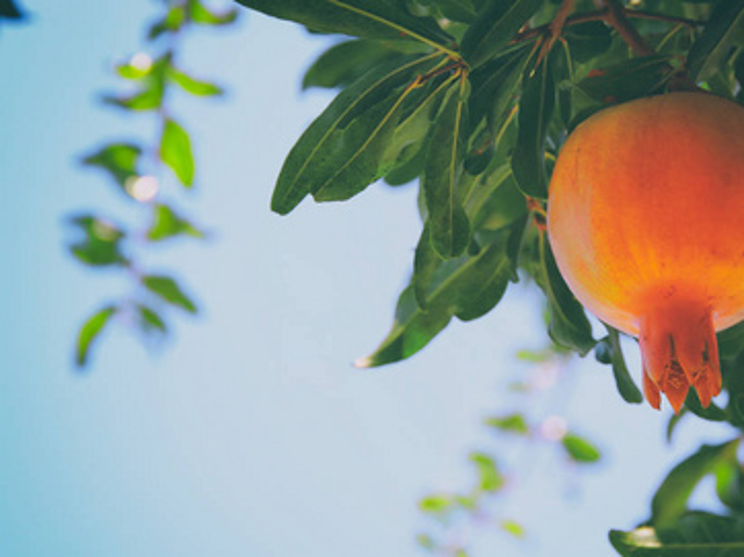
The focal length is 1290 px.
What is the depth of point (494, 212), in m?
0.47
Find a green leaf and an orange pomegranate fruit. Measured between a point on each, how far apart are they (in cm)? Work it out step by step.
Green leaf: at (705, 545), depth ≈ 44.5 cm
Orange pomegranate fruit: at (671, 229), depth ≈ 34.0 cm
Difference across the image ≈ 10.7 cm
Depth difference = 44.5 − 34.0 = 10.5 cm
Total distance = √(difference across the image² + depth difference²) = √(10.7² + 10.5²) = 15.0 cm
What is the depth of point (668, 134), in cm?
35.0
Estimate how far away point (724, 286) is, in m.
0.35
